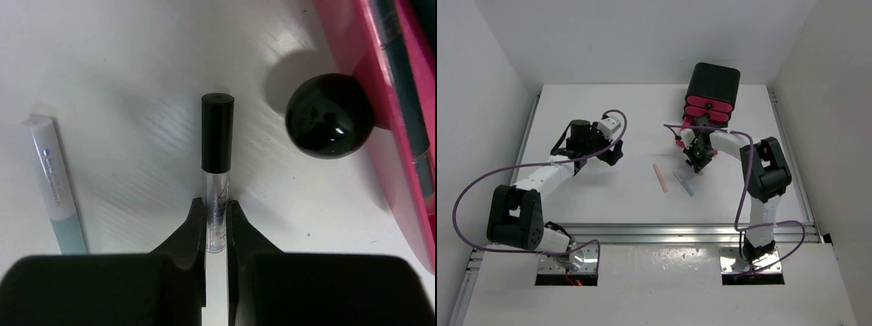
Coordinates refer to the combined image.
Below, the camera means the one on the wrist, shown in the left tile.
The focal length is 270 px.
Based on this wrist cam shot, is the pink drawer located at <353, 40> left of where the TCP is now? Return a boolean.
False
